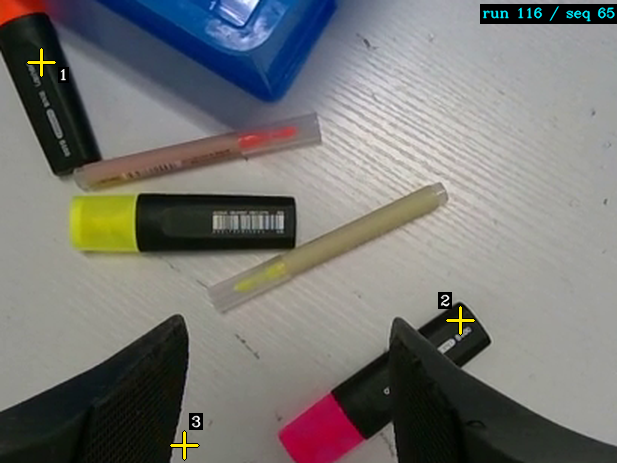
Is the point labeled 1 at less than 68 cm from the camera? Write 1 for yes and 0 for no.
1
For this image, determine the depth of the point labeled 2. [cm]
26.4 cm
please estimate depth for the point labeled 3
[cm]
28.1 cm
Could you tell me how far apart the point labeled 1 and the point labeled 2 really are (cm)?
22.8 cm
